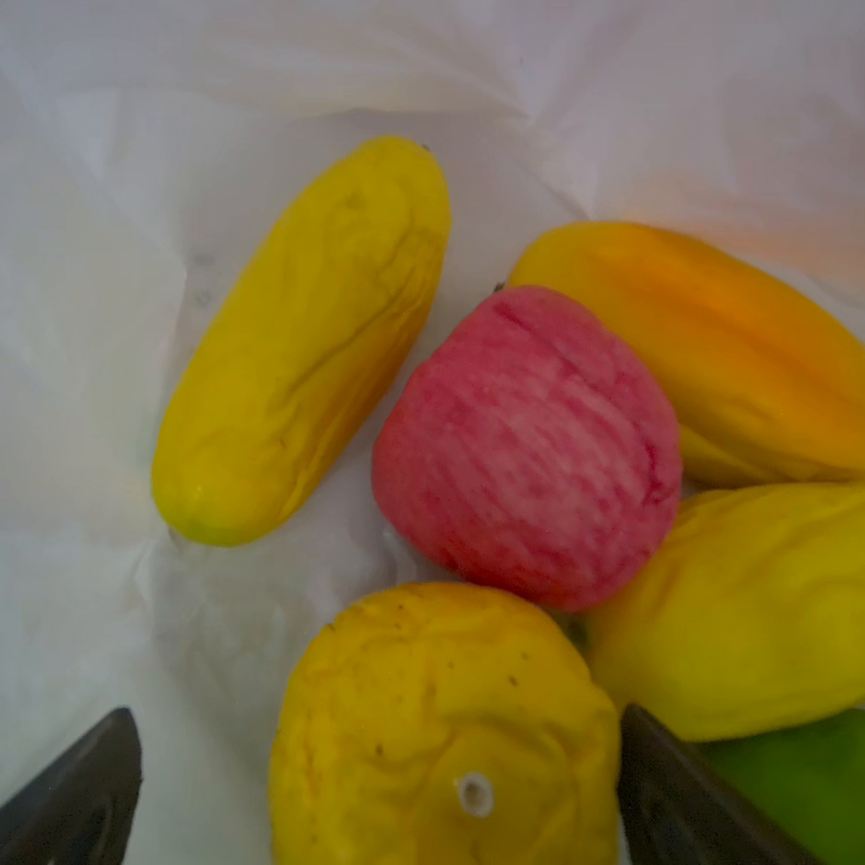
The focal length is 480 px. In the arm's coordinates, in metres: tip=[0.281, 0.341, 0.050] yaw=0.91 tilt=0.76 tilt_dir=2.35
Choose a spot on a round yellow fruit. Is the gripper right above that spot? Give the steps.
Round yellow fruit: at (445, 719)
Where the gripper would land: (369, 735)
Offset right in the image ≈ 0.009 m
Offset up in the image ≈ 0.007 m
Image right, in the arm's axes = (cos(yaw), sin(yaw)) = (cos(0.91), sin(0.91)) = (0.614, 0.790)
Image up, in the arm's axes = (-sin(yaw), cos(yaw)) = (-0.790, 0.614)
Move = offset right × image right + offset up × image up = 0.009 × (0.614, 0.790) + 0.007 × (-0.790, 0.614) = (0.000, 0.011) m
Goal = tip + move = (0.281, 0.341) + (0.000, 0.011) = (0.281, 0.352) m
Distance to move = √(0.000² + 0.011²) = 0.011 m
Lined up (within 0.02 m)? 0.011 < 0.02, so yes
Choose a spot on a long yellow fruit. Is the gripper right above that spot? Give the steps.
Long yellow fruit: at (303, 337)
Where the gripper would land: (369, 735)
Offset right in the image ≈ -0.016 m
Offset up in the image ≈ 0.076 m
Image right, in the arm's axes = (cos(yaw), sin(yaw)) = (cos(0.91), sin(0.91)) = (0.614, 0.790)
Image up, in the arm's axes = (-sin(yaw), cos(yaw)) = (-0.790, 0.614)
Move = offset right × image right + offset up × image up = -0.016 × (0.614, 0.790) + 0.076 × (-0.790, 0.614) = (-0.070, 0.034) m
Goal = tip + move = (0.281, 0.341) + (-0.070, 0.034) = (0.211, 0.375) m
Distance to move = √((-0.070)² + 0.034²) = 0.078 m
Lined up (within 0.02 m)? 0.078 ≥ 0.02, so no
